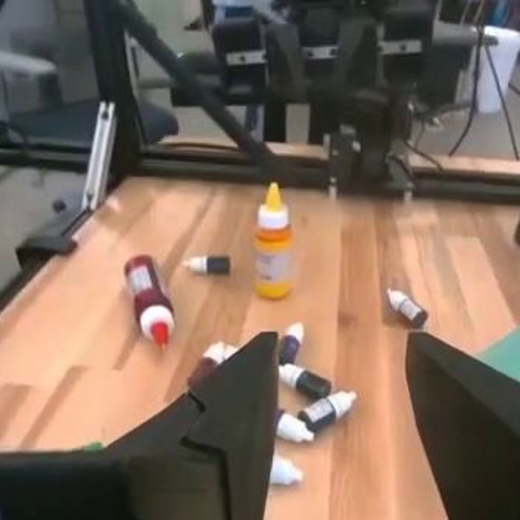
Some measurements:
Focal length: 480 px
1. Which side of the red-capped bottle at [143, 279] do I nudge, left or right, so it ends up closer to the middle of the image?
left
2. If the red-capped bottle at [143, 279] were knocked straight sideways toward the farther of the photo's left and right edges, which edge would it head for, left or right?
right
